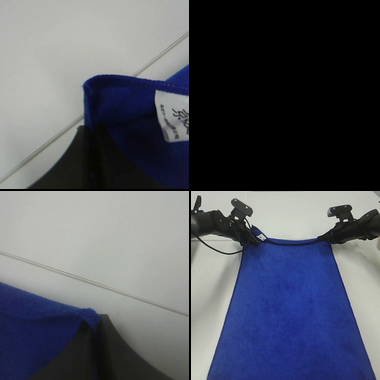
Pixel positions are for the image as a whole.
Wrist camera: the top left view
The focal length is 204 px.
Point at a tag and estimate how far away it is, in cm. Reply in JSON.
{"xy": [184, 116], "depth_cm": 15.6}
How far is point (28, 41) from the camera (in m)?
0.276
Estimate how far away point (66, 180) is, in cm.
6.7
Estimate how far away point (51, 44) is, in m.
0.260
